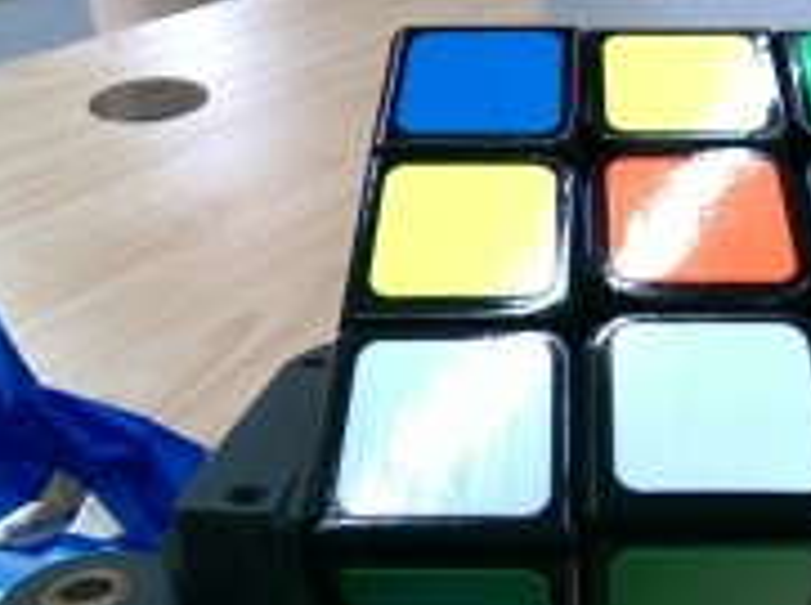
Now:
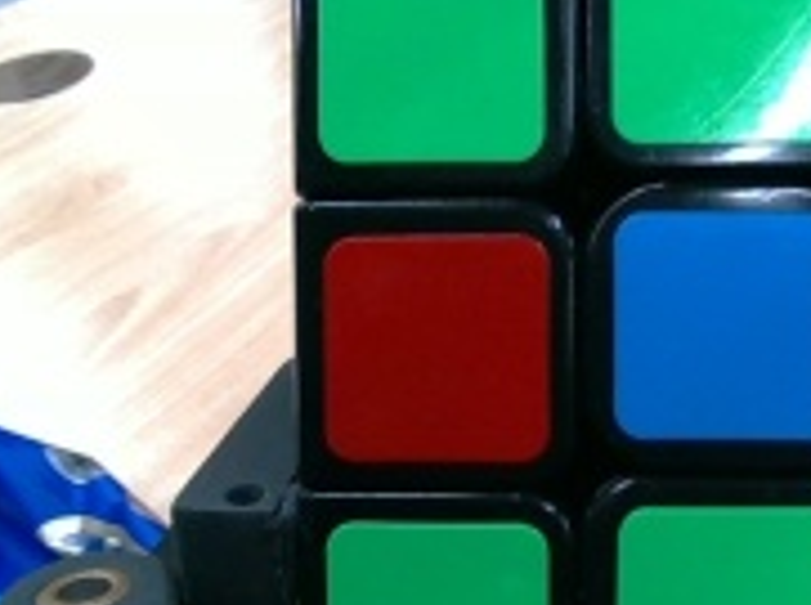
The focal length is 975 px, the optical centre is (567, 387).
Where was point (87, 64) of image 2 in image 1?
[202, 95]
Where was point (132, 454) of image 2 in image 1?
hidden
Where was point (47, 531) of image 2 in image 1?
hidden
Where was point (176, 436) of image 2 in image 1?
hidden
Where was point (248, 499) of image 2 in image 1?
on the gripper
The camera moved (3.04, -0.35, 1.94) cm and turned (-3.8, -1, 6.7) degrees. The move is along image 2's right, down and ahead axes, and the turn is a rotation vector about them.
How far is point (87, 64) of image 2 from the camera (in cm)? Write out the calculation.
Same point in image 1: (202, 95)
Lens distortion: small
With the camera's turn undone = (202, 95) rotated by (3.8, 1, -6.7) degrees = (178, 70)
Shift in x = 178 − 87 = 91 px
Pixels from centre = 178 − 567 = -389 px
Depth = (focal length × move right − pixels from centre × move ahead) / shift = (975 × 3.04 − (-389) × 1.94) / 91 = (2964 − (-754.66)) / 91 = 3718.66 / 91 = 40.9 cm
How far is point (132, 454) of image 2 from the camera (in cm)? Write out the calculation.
Same point in image 1: hidden, so can't triangulate
Depth ≈ 22.9 cm
